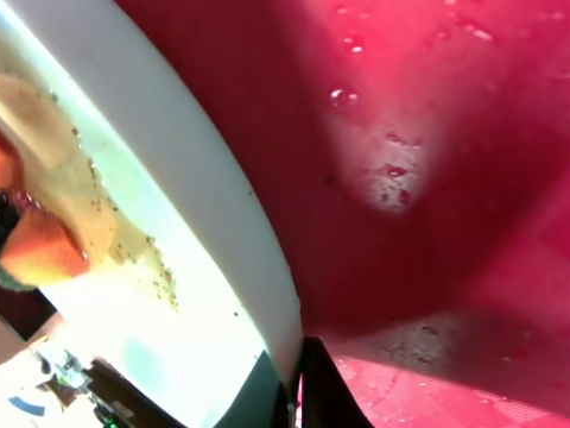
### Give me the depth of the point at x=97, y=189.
approx. 12.0 cm

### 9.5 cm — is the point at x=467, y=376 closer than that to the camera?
yes

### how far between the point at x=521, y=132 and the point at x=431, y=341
approx. 4.5 cm

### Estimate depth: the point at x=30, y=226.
approx. 16.9 cm

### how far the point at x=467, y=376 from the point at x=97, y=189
approx. 11.1 cm

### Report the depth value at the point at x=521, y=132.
approx. 4.3 cm

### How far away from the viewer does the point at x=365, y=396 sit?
approx. 10.2 cm

